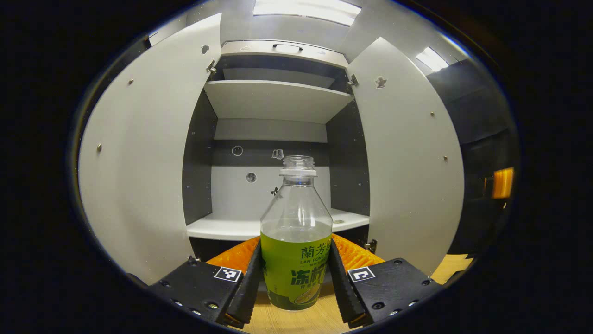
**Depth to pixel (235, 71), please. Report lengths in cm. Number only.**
40.0

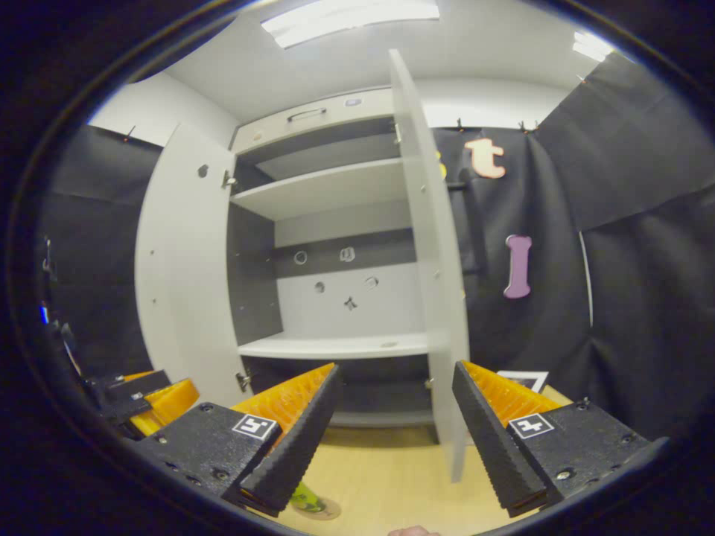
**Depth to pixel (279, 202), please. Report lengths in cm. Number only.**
63.4

